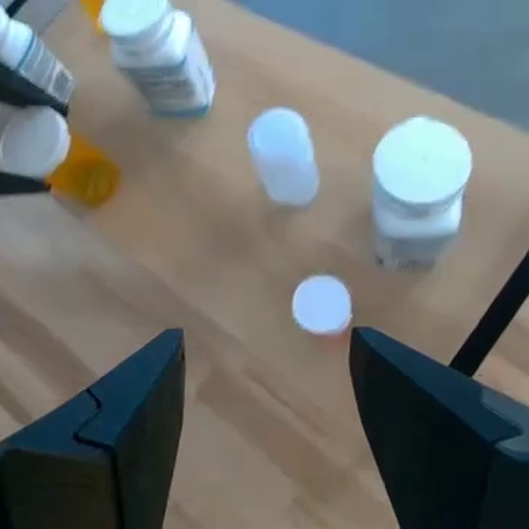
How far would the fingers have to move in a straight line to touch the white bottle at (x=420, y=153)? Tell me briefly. 5.1 inches from the fingertips.
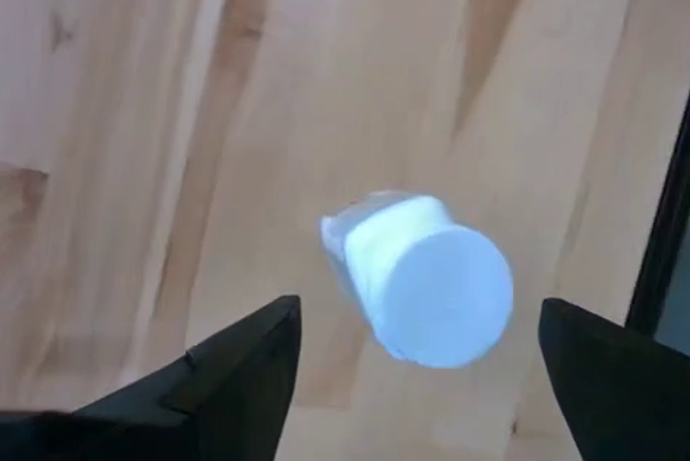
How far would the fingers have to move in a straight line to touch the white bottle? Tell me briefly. 1.2 inches from the fingertips.
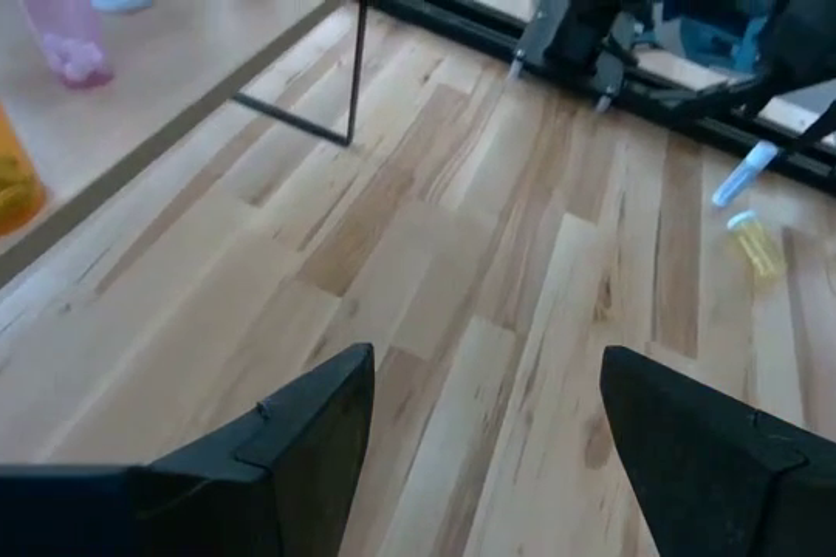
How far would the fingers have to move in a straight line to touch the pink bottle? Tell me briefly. 8.8 inches from the fingertips.
